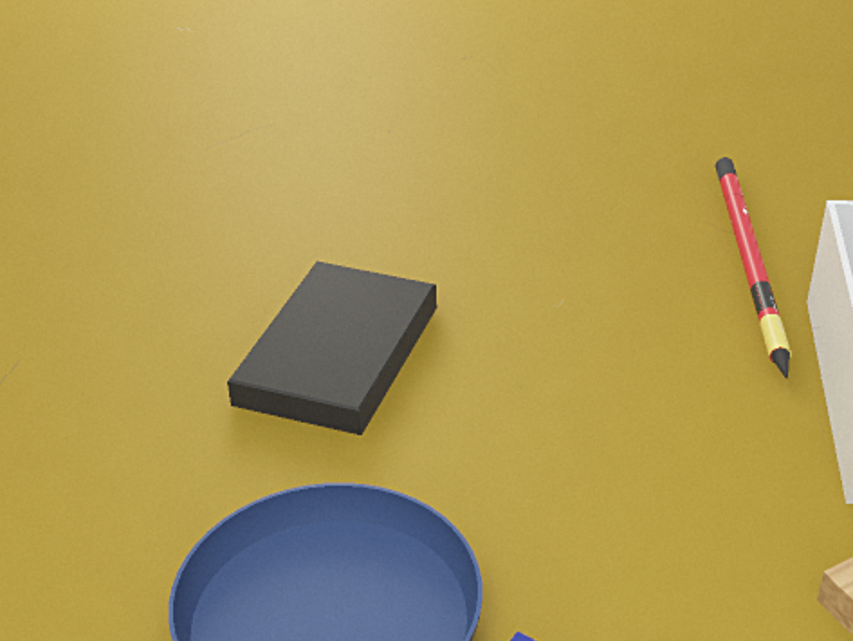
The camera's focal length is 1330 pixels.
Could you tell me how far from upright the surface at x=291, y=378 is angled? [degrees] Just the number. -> 90
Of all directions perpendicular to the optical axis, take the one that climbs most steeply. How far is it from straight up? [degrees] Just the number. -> 37
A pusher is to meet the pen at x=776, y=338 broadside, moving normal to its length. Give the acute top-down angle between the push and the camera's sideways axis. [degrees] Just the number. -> 2
